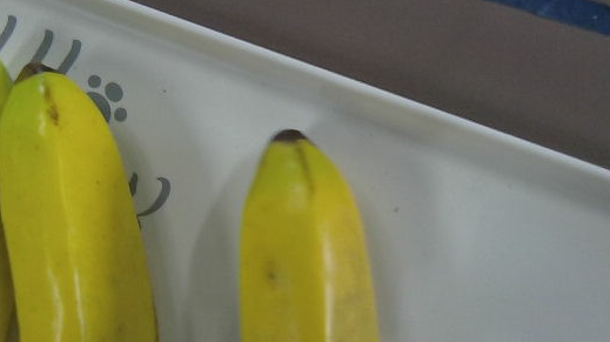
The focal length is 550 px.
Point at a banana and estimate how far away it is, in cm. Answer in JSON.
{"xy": [310, 335], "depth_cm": 14.4}
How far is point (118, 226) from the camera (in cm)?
17.4
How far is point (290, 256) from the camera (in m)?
0.151
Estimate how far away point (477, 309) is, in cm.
17.8
